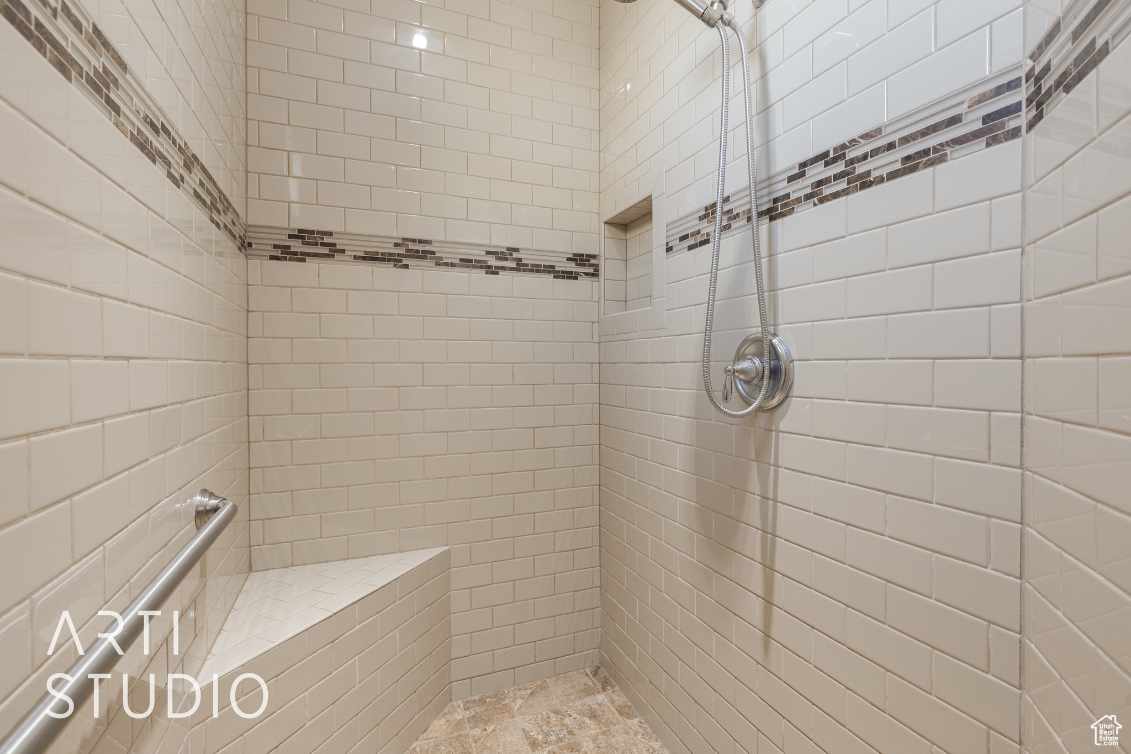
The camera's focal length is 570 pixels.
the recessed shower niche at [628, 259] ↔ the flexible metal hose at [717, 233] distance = 0.72 m
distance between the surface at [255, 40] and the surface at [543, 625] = 1.82 m
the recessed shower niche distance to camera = 1.86 m
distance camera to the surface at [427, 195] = 1.64 m
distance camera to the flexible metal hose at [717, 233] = 1.15 m
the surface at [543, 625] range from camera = 1.77 m
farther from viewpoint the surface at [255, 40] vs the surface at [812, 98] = the surface at [255, 40]
